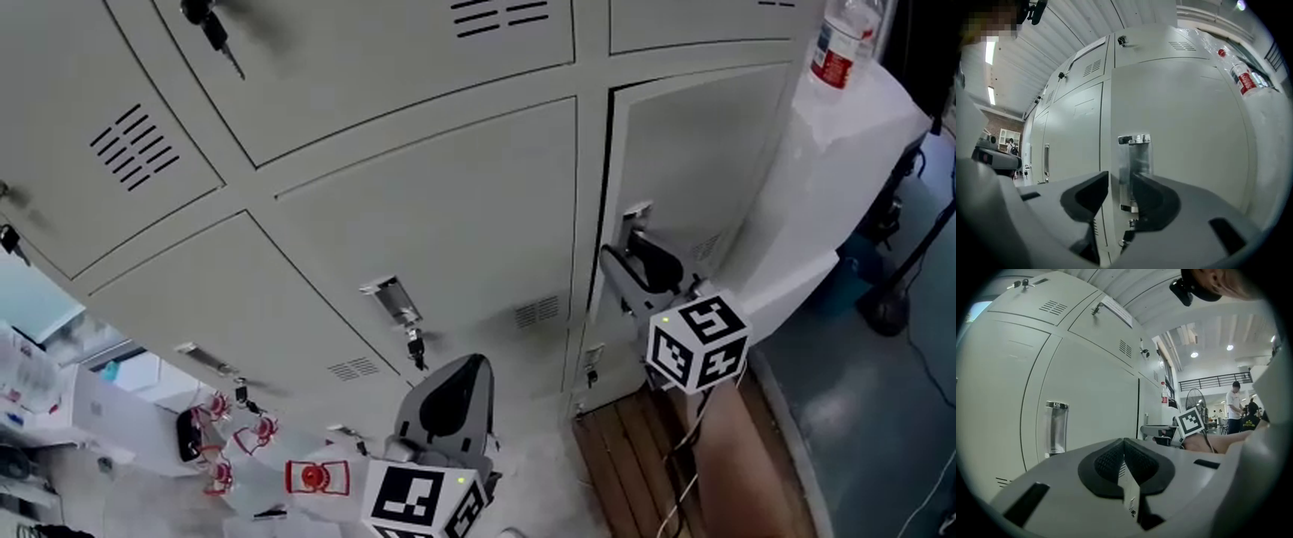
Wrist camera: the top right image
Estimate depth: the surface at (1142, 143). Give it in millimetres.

Around 105 mm.

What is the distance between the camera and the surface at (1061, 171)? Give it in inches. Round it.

Around 7 in.

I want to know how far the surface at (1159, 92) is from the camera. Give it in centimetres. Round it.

Around 11 cm.

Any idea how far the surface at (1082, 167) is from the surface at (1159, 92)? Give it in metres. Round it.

Around 0.20 m.

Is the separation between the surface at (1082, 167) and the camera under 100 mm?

No.

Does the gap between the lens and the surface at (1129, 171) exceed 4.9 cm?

Yes.

